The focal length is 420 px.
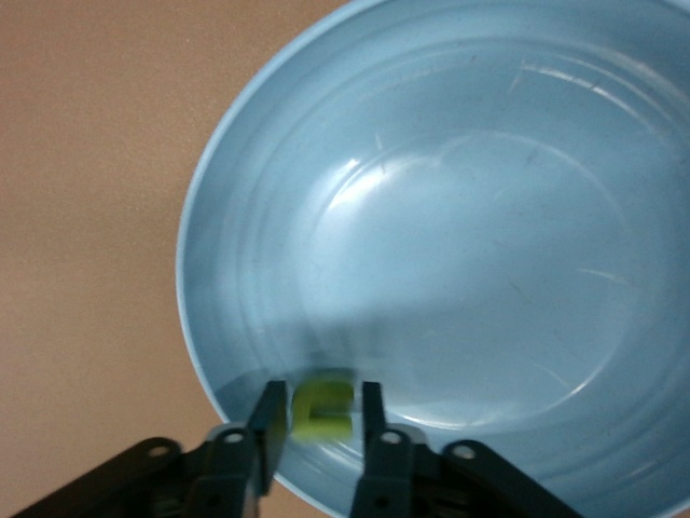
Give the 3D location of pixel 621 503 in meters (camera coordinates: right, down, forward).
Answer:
(0.100, 0.087, 0.151)

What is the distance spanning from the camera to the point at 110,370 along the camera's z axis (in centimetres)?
19.6

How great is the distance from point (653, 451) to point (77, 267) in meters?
0.24

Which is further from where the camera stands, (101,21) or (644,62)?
(101,21)

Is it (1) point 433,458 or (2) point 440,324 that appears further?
(2) point 440,324

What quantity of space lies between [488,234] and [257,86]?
0.09 meters

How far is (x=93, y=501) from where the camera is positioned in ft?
0.30

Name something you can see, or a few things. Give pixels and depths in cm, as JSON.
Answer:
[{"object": "plate", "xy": [464, 215], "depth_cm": 14.4}, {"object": "yellow-green letter", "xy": [322, 406], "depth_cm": 15.1}]

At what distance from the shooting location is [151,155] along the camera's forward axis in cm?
15.9

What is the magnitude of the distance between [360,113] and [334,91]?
0.036 ft

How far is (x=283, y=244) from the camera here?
15.5 centimetres

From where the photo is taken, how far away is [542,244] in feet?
0.47

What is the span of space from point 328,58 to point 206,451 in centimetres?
11.9

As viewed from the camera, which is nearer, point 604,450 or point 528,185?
point 528,185

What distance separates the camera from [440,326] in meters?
0.16

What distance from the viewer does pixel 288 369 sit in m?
0.17

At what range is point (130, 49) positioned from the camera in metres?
0.15

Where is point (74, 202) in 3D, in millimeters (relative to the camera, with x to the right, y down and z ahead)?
(-112, -25, 170)
